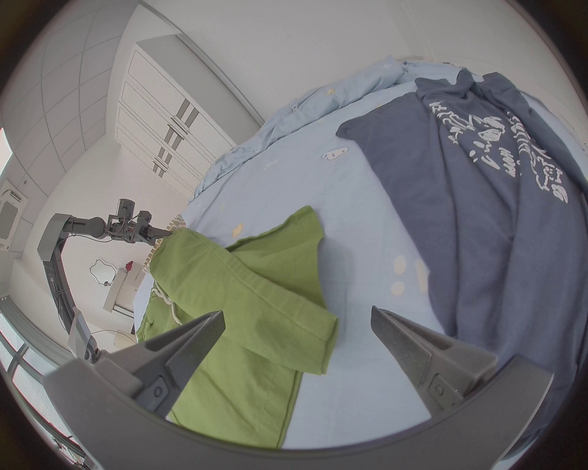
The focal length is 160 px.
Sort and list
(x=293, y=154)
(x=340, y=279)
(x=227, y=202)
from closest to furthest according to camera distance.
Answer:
(x=340, y=279) → (x=293, y=154) → (x=227, y=202)

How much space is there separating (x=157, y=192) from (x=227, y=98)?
6.133ft

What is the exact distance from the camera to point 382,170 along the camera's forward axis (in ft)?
0.56

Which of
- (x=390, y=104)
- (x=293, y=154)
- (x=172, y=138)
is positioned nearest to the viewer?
(x=390, y=104)

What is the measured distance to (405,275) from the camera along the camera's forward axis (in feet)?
0.34

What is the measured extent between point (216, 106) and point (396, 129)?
5.178 ft

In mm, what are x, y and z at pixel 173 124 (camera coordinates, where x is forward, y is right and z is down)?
(1114, -1170, -1074)

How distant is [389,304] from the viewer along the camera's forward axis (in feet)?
0.33

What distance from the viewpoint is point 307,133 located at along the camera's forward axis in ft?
1.43

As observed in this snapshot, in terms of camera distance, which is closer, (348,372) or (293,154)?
(348,372)

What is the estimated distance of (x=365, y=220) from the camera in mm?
153

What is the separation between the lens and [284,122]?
0.56 metres

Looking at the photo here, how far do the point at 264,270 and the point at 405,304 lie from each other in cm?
12.2

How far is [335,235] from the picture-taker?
16.5 cm

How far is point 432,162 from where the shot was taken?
0.13 meters

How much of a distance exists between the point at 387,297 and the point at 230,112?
5.799 ft

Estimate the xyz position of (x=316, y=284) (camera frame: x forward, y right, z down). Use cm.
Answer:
(12.3, 1.8, 3.9)

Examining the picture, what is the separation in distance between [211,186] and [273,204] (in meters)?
0.83

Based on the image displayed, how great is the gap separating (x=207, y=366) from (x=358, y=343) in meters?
0.18

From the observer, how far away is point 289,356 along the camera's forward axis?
94mm

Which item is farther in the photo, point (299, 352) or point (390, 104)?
point (390, 104)

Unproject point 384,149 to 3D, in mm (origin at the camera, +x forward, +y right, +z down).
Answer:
(186, 127, -119)
